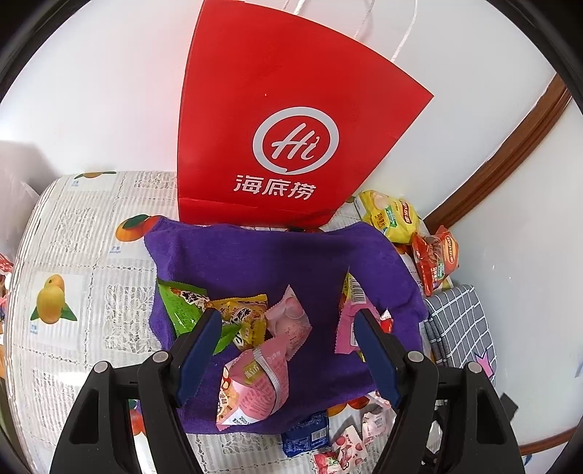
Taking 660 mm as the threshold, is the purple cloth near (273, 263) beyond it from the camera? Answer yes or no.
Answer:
No.
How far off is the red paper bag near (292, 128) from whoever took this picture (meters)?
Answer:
0.181 m.
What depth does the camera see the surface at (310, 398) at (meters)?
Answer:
0.204 m.
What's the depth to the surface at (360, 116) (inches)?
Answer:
6.9 in.
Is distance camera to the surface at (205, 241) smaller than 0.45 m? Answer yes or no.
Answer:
Yes.
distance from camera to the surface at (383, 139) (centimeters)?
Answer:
20.5 cm.
